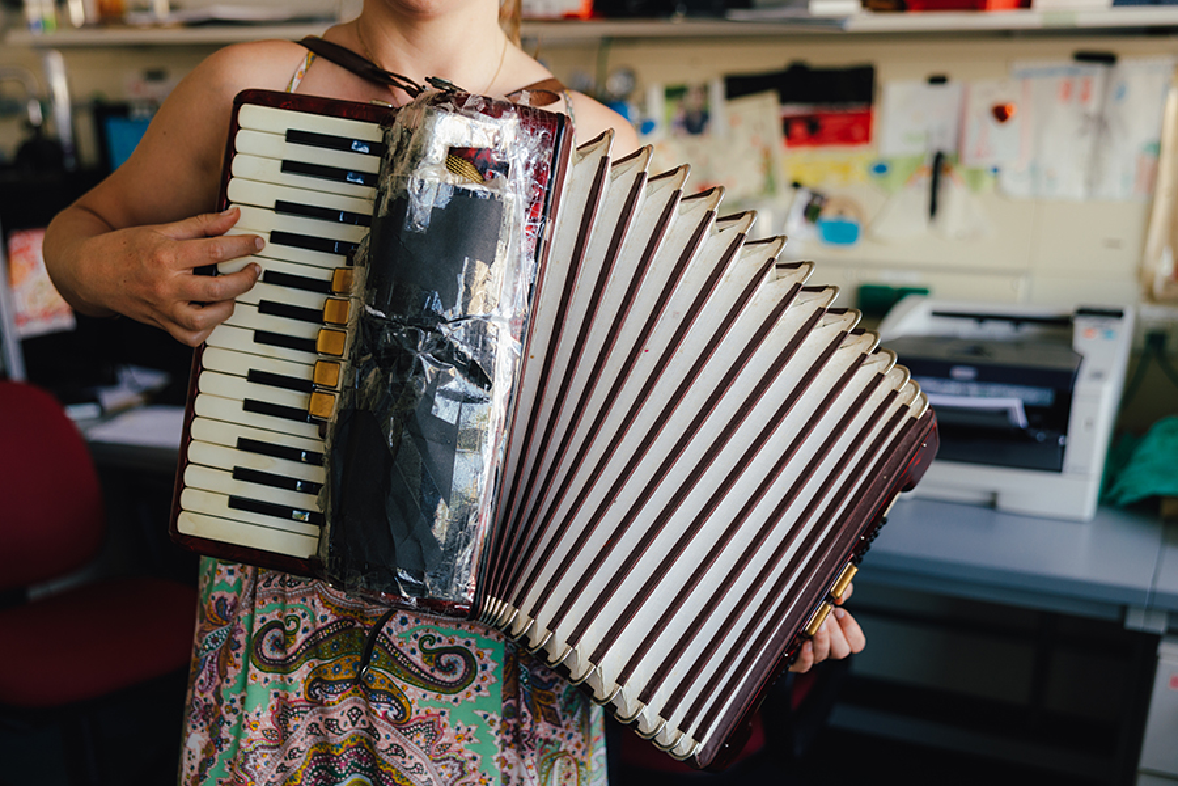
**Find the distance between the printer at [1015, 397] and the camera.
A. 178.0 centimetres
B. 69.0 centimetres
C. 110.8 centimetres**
A

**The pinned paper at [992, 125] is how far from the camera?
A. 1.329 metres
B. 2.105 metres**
B

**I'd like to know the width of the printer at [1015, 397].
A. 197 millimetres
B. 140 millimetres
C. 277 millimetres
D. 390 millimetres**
D

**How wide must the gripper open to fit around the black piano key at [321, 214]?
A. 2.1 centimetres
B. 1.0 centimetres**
B

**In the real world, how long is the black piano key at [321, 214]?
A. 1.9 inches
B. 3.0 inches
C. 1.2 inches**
B

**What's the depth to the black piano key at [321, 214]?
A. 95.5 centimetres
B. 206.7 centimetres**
A

